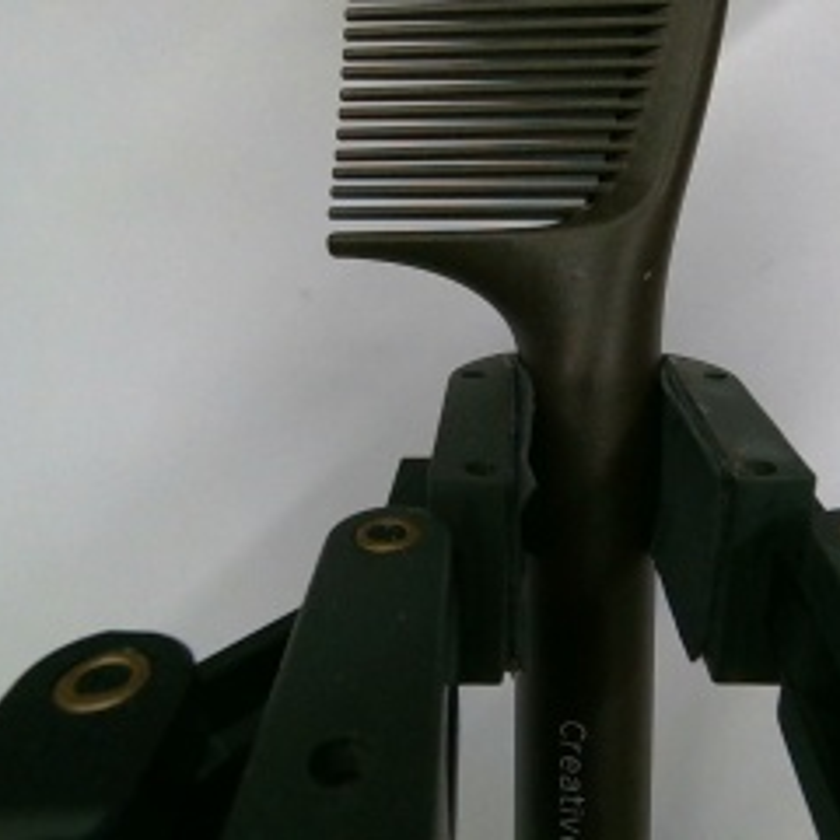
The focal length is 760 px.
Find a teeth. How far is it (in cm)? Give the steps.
Pixel: (491, 113)
Edge pixels: (341, 112), (638, 112)
Span in the image = 638 - 341 = 297 px
Actual span: about 3.7 cm
Depth = focal length * actual span / span in the image = 760 * 3.7 / 297 = 9.5 cm
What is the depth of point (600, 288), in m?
0.091
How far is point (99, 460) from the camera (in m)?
0.167
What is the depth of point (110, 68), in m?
0.200
